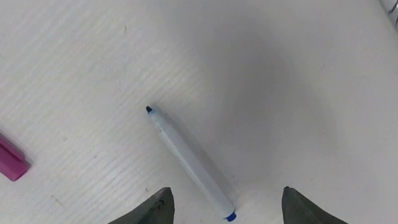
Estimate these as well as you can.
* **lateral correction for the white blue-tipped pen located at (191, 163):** Left
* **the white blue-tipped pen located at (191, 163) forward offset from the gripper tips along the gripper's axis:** 0.04 m
